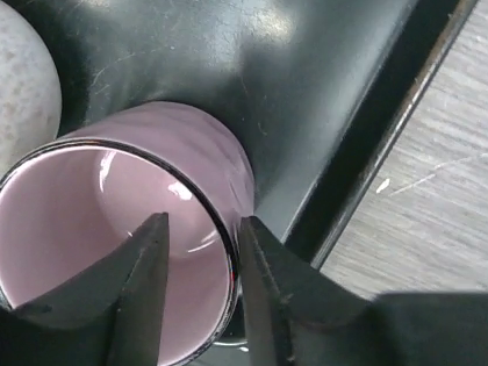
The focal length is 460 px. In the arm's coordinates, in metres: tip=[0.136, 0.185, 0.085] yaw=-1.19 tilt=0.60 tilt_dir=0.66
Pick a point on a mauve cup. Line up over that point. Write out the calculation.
Mauve cup: at (74, 199)
Where the gripper would land: (235, 162)
Offset right in the image ~ -0.064 m
Offset up in the image ~ -0.009 m
Image right, in the arm's axes = (cos(yaw), sin(yaw)) = (cos(-1.19), sin(-1.19)) = (0.372, -0.928)
Image up, in the arm's axes = (-sin(yaw), cos(yaw)) = (0.928, 0.372)
Move = offset right * image right + offset up * image up = -0.064 * (0.372, -0.928) + (-0.009) * (0.928, 0.372) = (-0.032, 0.056) m
New position = tip + move = (0.136, 0.185) + (-0.032, 0.056) = (0.104, 0.241) m
Length of the move = sqrt((-0.032)**2 + 0.056**2) = 0.064 m
Lined up before the move (within 0.02 m)? 0.064 >= 0.02, so no
